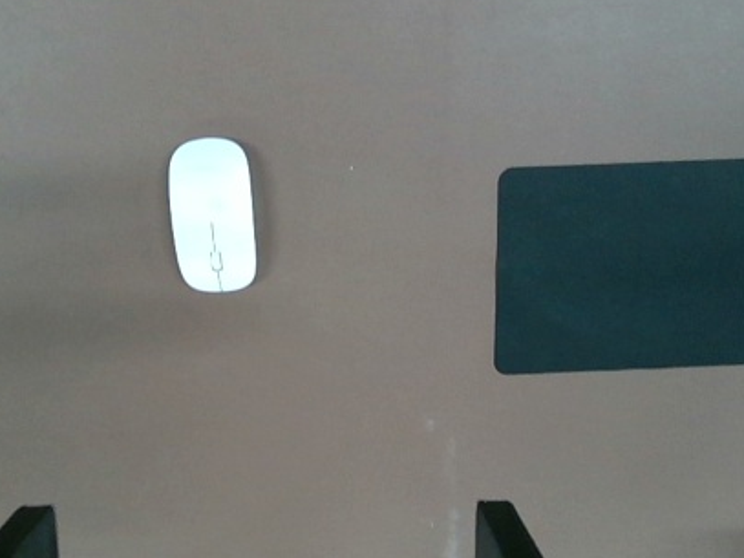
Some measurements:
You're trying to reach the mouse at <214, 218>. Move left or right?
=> left
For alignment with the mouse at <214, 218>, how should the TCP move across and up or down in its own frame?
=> left by 6.2 cm; up by 5.2 cm
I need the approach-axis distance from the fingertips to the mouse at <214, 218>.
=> approximately 35.4 cm
